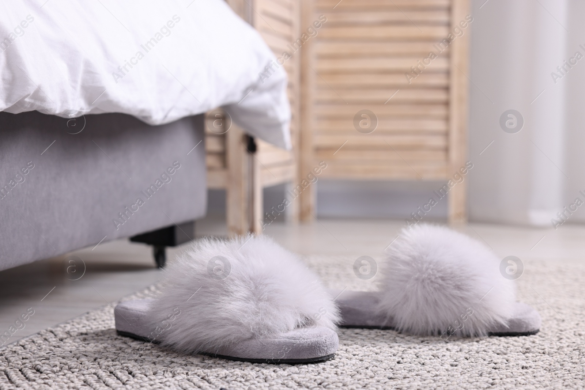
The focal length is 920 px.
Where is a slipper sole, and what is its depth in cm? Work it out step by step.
Pixel: (245, 348)
Endpoints: (116, 320), (333, 353)
Apparent size = sqrt((333 - 116)^2 + (353 - 320)^2) = 219 px
True size ≈ 22.8 cm
Depth = focal length * true size / apparent size = 920 * 22.8 / 219 = 95.8 cm
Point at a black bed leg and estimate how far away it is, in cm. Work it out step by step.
Pixel: (166, 239)
Endpoints: (132, 241), (194, 228)
Apparent size = sqrt((194 - 132)^2 + (241 - 228)^2) = 63 px
True size ≈ 10.4 cm
Depth = focal length * true size / apparent size = 920 * 10.4 / 63 = 151.9 cm
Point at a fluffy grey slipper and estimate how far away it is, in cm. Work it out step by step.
Pixel: (237, 306)
Endpoints: (118, 305), (338, 310)
Apparent size = sqrt((338 - 118)^2 + (310 - 305)^2) = 220 px
True size ≈ 23.2 cm
Depth = focal length * true size / apparent size = 920 * 23.2 / 220 = 97.0 cm
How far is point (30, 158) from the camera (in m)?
1.07
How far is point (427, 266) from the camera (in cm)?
105.7
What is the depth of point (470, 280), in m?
1.04
